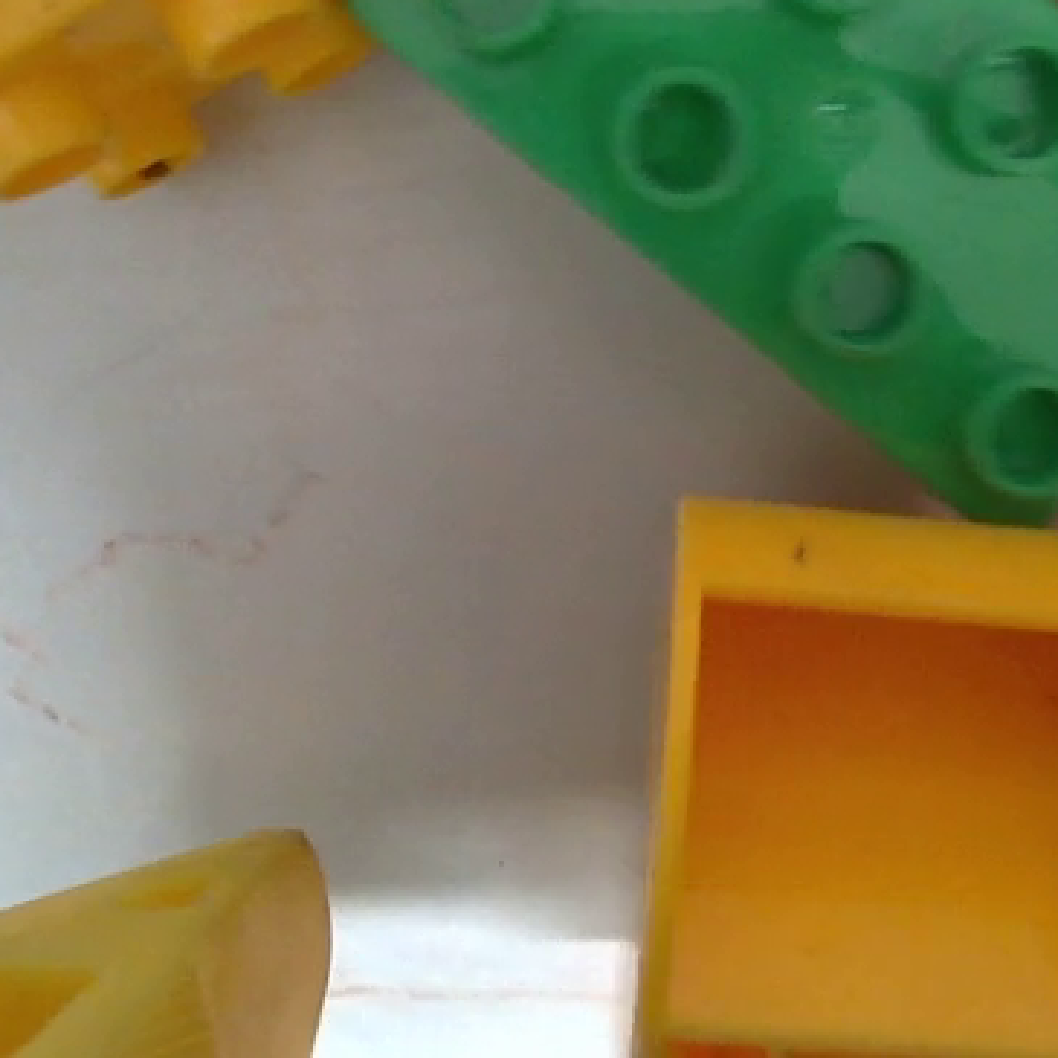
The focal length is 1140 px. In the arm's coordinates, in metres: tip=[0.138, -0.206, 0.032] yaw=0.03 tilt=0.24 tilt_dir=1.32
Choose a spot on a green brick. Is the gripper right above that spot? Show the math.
Green brick: pixel (844, 131)
Spot straight below the gripper: (675, 889)
Error right in the image ≈ 0.012 m
Error up in the image ≈ 0.060 m
Image right, in the arm's axes = (cos(yaw), sin(yaw)) = (cos(0.03), sin(0.03)) = (1.000, 0.030)
Image up, in the arm's axes = (-sin(yaw), cos(yaw)) = (-0.030, 1.000)
Move = error right × image right + error up × image up = 0.012 × (1.000, 0.030) + 0.060 × (-0.030, 1.000) = (0.010, 0.060) m
New position = tip + move = (0.138, -0.206) + (0.010, 0.060) = (0.148, -0.146) m
Length of the move = √(0.010² + 0.060²) = 0.061 m
Lined up (within 0.02 m)? 0.061 ≥ 0.02, so no
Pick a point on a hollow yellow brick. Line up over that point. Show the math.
Hollow yellow brick: pixel (931, 818)
Spot straight below the gripper: (675, 889)
Error right in the image ≈ 0.015 m
Error up in the image ≈ 0.017 m
Image right, in the arm's axes = (cos(yaw), sin(yaw)) = (cos(0.03), sin(0.03)) = (1.000, 0.030)
Image up, in the arm's axes = (-sin(yaw), cos(yaw)) = (-0.030, 1.000)
Move = error right × image right + error up × image up = 0.015 × (1.000, 0.030) + 0.017 × (-0.030, 1.000) = (0.014, 0.017) m
New position = tip + move = (0.138, -0.206) + (0.014, 0.017) = (0.152, -0.189) m
Length of the move = √(0.014² + 0.017²) = 0.022 m
Already lined up (within 0.02 m)? 0.022 ≥ 0.02, so no
